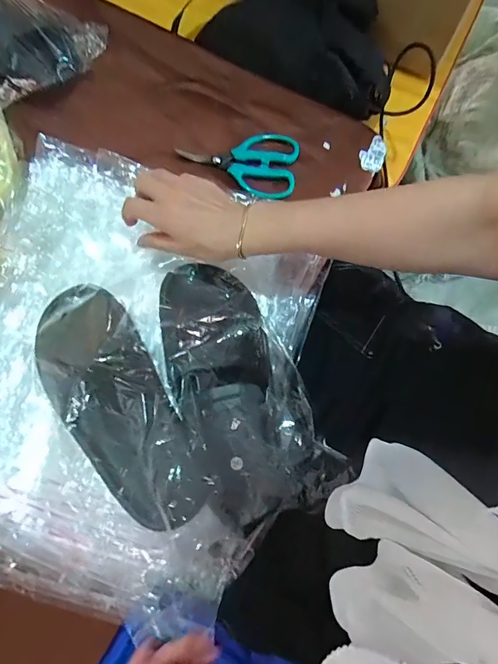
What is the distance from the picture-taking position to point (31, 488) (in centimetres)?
42.9

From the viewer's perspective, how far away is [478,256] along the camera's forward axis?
1.092 feet

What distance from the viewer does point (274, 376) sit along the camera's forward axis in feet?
1.342

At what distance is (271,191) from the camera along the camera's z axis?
20.28 inches

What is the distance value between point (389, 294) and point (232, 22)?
0.431 metres

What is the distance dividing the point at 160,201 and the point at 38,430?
10.92 inches

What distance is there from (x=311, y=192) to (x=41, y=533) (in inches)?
19.90

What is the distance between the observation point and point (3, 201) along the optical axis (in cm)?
49.7

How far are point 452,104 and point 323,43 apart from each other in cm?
46.6

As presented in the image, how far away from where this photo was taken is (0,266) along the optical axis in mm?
470

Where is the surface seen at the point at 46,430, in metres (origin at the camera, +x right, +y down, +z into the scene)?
(-0.220, 0.107, 0.441)

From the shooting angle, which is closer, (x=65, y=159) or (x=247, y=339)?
(x=247, y=339)

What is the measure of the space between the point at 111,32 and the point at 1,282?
37.3 centimetres

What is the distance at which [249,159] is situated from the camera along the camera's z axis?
0.520 m

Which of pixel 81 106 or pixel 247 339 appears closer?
pixel 247 339

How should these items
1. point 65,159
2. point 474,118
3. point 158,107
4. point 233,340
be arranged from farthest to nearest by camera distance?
point 474,118 → point 158,107 → point 65,159 → point 233,340

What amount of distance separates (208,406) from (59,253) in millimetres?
249

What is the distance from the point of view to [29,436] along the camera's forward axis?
0.439 m

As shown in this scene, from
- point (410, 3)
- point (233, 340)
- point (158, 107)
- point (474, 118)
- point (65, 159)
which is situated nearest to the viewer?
point (233, 340)

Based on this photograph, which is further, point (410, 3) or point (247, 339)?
point (410, 3)

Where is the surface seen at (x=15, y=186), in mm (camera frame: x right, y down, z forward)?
(-282, -176, 491)

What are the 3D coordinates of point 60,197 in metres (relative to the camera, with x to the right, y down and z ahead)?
(-0.218, -0.156, 0.471)

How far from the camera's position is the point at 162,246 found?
430 mm
